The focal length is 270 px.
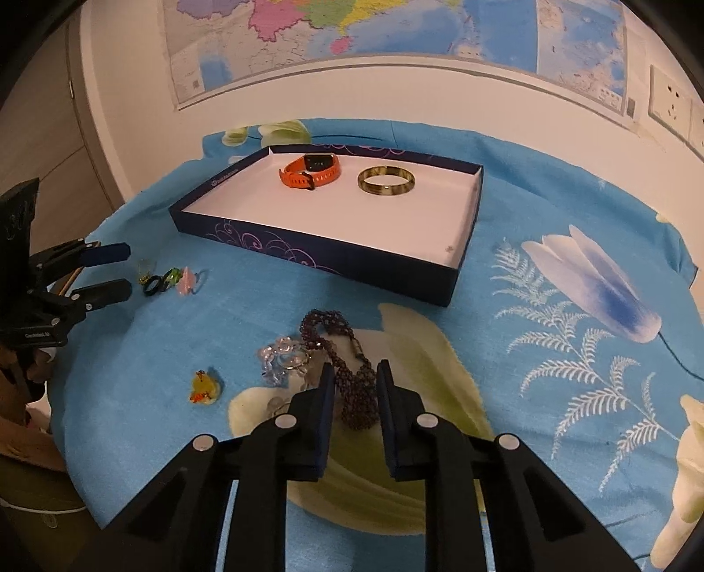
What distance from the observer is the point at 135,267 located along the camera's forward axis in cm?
22.3

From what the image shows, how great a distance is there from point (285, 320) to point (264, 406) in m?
0.056

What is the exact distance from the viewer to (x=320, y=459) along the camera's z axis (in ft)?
0.218

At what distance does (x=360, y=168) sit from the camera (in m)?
0.293

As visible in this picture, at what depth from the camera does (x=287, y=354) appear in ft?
0.484

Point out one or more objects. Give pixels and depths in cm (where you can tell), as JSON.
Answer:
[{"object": "small yellow charm", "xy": [203, 387], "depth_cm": 12.7}, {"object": "mottled bangle", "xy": [386, 180]}, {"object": "dark blue tray", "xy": [462, 243]}, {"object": "blue flowered cloth", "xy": [550, 352], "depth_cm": 13.0}, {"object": "orange watch", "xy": [309, 172]}, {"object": "dark beaded necklace", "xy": [352, 383]}]

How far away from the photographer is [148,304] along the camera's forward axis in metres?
0.185

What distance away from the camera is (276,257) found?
0.669 feet

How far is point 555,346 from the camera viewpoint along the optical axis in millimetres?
132

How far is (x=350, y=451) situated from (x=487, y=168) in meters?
0.356

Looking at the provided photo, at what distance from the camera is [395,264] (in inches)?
5.96

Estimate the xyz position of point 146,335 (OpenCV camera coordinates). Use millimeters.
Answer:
(-161, 24, 164)

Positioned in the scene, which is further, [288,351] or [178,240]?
[178,240]

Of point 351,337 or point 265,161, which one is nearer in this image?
point 351,337

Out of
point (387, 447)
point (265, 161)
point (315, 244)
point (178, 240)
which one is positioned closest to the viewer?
point (387, 447)

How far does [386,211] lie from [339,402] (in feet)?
0.570

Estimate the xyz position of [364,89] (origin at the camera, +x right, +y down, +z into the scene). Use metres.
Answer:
(0.016, -0.321, 0.309)

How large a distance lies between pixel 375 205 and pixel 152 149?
3.020 ft
